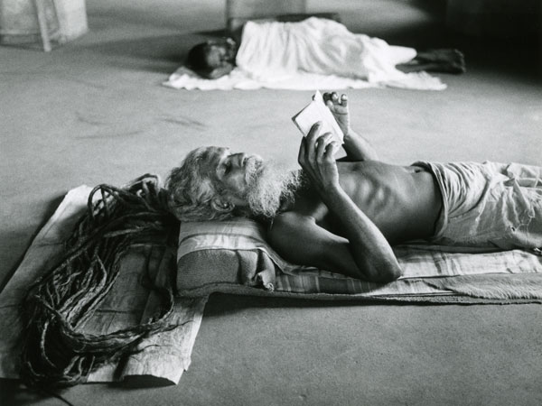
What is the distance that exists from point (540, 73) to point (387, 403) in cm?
425

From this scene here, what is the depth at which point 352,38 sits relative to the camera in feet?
16.5

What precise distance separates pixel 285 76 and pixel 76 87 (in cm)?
182

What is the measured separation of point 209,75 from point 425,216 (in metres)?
3.10

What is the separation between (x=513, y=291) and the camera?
226cm

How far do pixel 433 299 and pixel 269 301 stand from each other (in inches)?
26.0

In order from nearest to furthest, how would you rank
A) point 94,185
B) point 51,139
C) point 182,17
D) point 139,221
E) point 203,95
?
point 139,221 < point 94,185 < point 51,139 < point 203,95 < point 182,17

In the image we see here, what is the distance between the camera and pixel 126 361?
1.94 m

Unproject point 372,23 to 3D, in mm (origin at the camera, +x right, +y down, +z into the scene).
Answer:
(1256, -2217, 6895)

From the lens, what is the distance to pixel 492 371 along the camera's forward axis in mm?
1938

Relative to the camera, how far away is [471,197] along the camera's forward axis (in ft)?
7.75

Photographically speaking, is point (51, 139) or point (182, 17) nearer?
point (51, 139)

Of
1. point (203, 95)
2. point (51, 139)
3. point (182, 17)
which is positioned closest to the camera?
point (51, 139)

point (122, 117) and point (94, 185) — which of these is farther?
point (122, 117)

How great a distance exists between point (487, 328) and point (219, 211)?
45.0 inches

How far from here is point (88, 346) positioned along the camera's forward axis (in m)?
1.93

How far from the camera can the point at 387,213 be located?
7.39 feet

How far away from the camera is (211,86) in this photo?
483 cm

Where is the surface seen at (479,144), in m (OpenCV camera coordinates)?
(1.40, -0.39, 3.75)

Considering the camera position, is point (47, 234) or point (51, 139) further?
point (51, 139)

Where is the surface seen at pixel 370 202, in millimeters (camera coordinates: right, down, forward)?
(403, -2, 2254)

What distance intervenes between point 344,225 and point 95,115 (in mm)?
2822

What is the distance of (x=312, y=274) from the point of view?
2.30 metres
